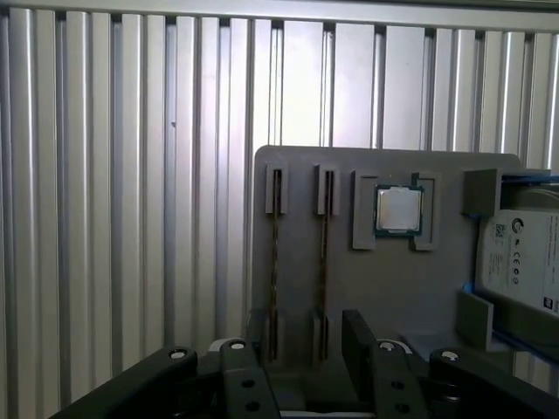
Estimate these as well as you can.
Looking at the picture, what's the actual width of the square silver processor chip @ 398,202?
Answer:
3.3 centimetres.
What's the depth to the square silver processor chip @ 398,202?
Answer:
25.0 centimetres.
